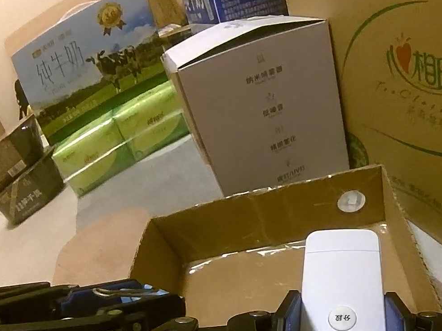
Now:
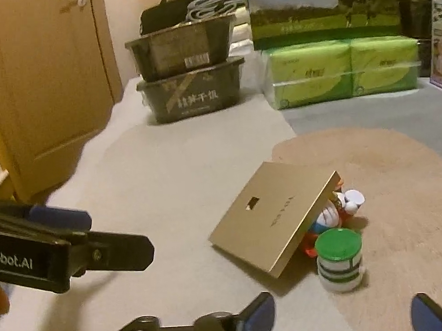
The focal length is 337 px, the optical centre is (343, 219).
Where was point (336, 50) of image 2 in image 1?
[102, 128]
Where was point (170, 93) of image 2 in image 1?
[7, 203]
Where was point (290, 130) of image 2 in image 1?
[74, 226]
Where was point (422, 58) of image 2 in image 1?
hidden
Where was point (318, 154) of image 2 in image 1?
[79, 257]
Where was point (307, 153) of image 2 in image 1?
[75, 256]
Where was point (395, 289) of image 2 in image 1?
out of view
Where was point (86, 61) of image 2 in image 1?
out of view
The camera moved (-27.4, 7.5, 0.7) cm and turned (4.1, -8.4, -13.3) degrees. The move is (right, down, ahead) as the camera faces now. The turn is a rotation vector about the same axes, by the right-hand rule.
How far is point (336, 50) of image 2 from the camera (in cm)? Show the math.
Match in image 1: (102, 128)
Lens distortion: too large to triangulate
Depth by eye ≈ 48.6 cm
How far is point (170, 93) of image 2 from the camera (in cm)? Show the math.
Match in image 1: (7, 203)
Lens distortion: too large to triangulate
Depth by eye ≈ 49.5 cm
